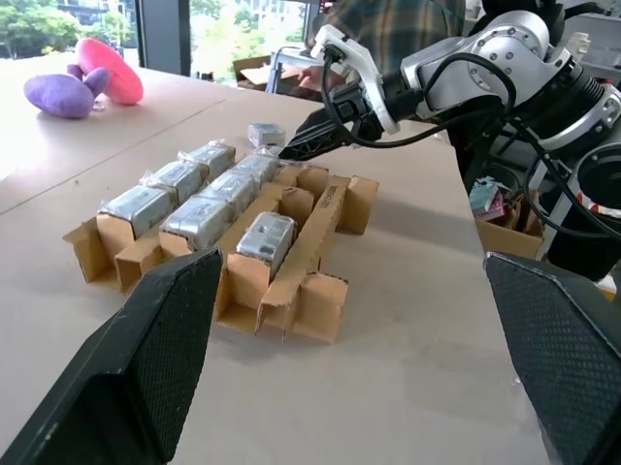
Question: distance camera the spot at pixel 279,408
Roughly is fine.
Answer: 20 centimeters

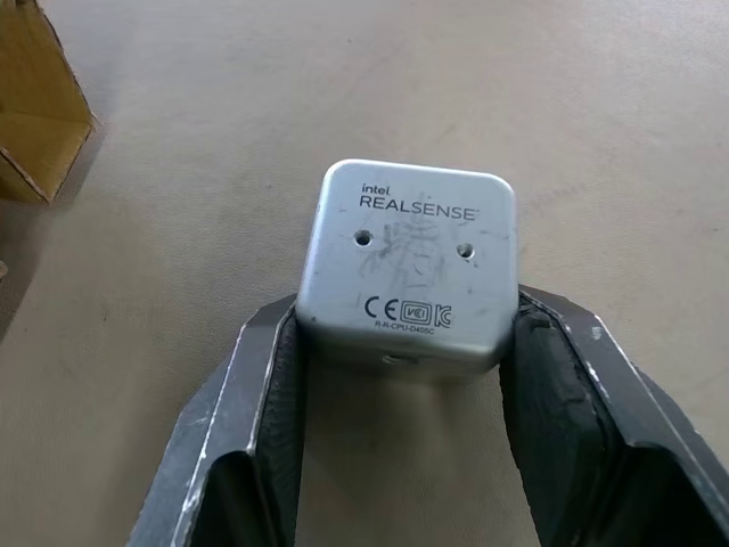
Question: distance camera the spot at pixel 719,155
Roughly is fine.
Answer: 14 centimeters

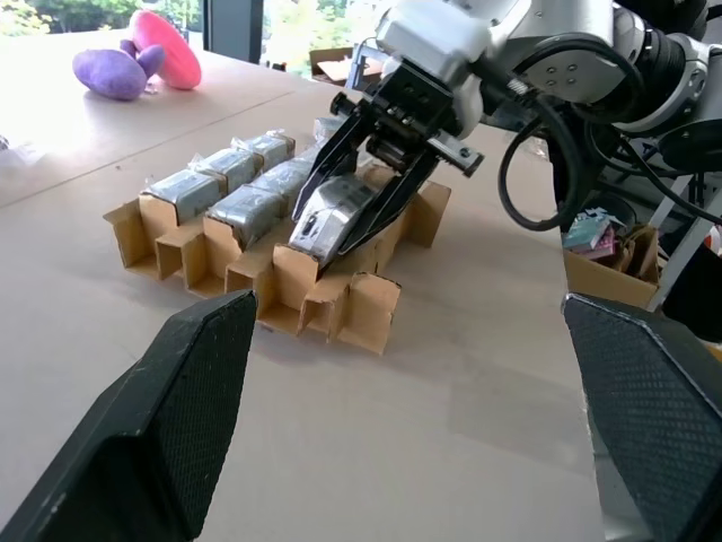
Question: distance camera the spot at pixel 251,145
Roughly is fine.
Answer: 35 centimeters

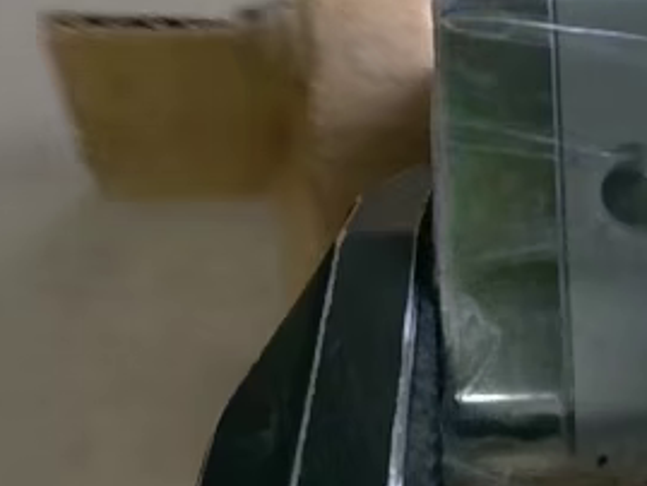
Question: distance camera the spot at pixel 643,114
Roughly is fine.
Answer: 7 centimeters

